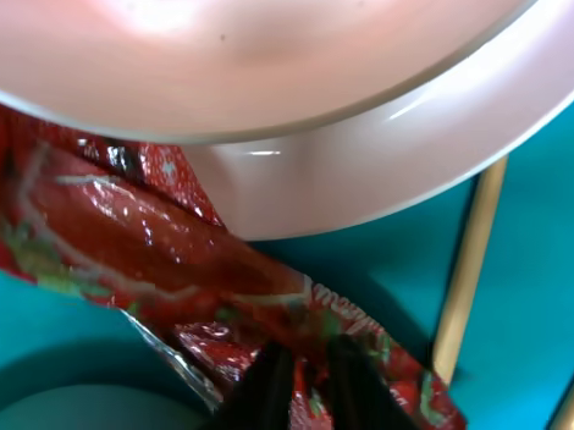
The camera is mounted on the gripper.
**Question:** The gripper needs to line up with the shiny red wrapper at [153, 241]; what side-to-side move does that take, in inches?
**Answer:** left: 1.4 in

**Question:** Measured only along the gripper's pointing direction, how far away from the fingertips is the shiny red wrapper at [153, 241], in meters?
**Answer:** 0.009 m

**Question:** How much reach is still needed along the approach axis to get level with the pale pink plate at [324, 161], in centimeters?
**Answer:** 1.7 cm

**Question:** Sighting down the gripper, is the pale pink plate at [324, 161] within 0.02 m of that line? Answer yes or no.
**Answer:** no

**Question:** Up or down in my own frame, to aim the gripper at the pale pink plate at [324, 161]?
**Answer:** up

